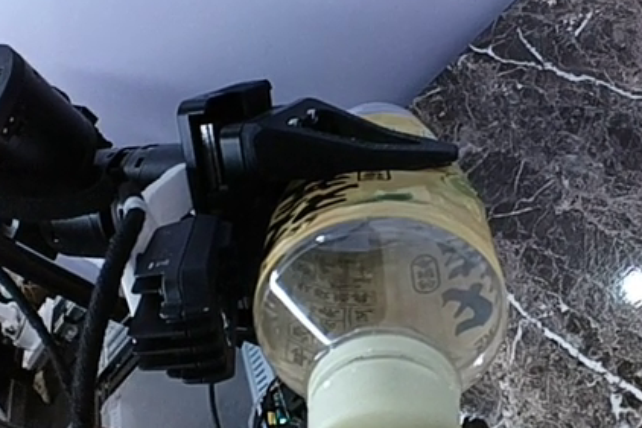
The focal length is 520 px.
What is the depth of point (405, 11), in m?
0.659
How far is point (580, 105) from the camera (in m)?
0.502
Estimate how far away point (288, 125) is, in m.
0.180
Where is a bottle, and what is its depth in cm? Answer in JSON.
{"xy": [382, 303], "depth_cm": 12.1}
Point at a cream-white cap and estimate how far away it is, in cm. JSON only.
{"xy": [385, 392], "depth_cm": 8.5}
